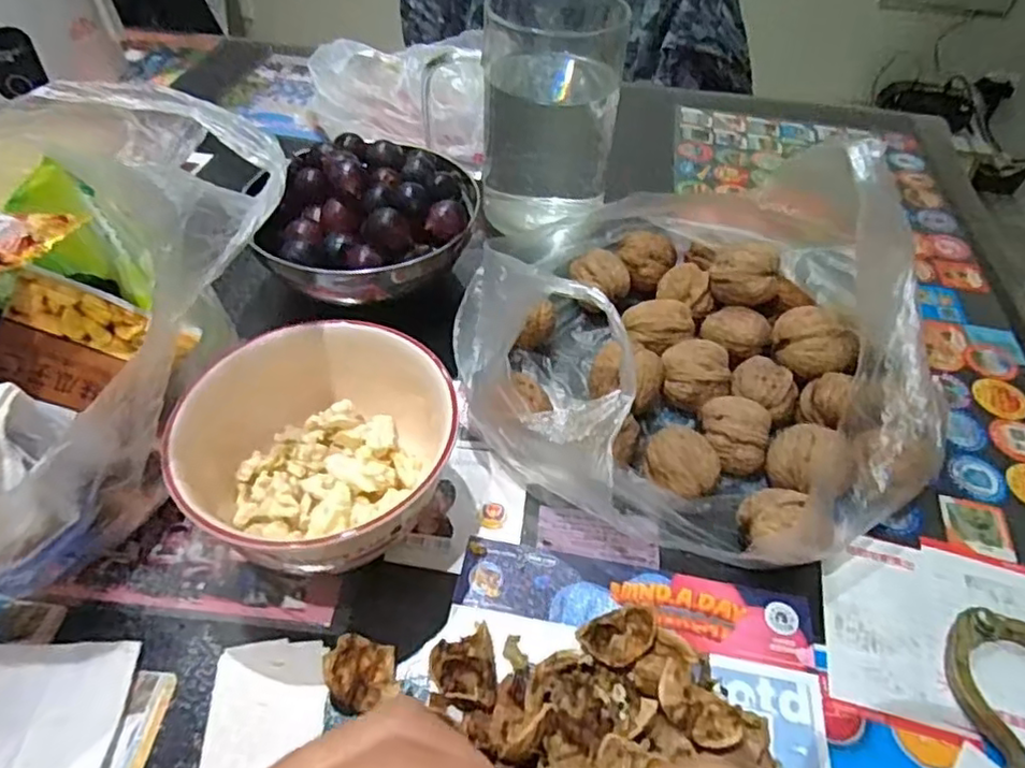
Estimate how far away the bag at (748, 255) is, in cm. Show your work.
Opposite edges: (453, 351), (926, 351)
Actual size ≈ 25.0 cm
Apparent size = 926 - 453 = 473 px
Focal length ≈ 670 px
Distance from the camera = focal length · actual size / apparent size = 670 · 25.0 / 473 = 35.4 cm
